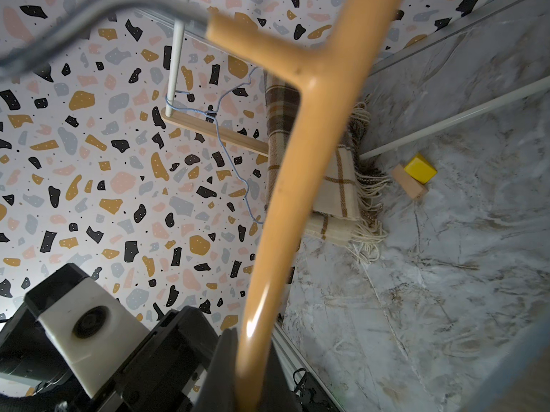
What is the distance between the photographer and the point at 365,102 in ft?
2.09

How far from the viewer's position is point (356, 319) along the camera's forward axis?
534mm

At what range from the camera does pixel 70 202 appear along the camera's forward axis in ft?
1.81

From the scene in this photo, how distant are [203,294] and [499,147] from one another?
708 millimetres

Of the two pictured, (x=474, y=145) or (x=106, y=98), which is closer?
(x=474, y=145)

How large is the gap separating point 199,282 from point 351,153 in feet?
1.75

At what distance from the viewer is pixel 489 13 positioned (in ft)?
1.45

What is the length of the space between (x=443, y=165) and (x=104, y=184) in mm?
738

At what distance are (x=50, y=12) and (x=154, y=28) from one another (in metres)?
0.22

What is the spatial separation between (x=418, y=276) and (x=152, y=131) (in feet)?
2.19

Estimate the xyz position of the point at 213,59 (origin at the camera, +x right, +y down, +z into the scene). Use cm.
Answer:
(-17.4, -38.4, 65.4)

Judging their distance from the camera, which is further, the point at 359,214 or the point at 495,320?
the point at 359,214

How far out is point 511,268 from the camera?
33.8 cm

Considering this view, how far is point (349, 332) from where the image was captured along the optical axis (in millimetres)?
544

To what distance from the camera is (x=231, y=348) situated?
0.08m

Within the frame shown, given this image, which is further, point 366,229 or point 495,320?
point 366,229

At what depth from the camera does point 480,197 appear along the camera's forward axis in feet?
1.25

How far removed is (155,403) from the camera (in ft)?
0.54

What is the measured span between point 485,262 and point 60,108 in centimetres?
86.7

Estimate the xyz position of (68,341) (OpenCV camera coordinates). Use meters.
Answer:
(-0.113, 0.070, 0.119)

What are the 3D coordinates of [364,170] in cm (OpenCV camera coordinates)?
(20.1, -7.7, 58.3)

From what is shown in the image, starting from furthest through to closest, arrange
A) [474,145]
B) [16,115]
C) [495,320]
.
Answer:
[16,115] > [474,145] > [495,320]

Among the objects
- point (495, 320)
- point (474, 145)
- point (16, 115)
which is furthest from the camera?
point (16, 115)
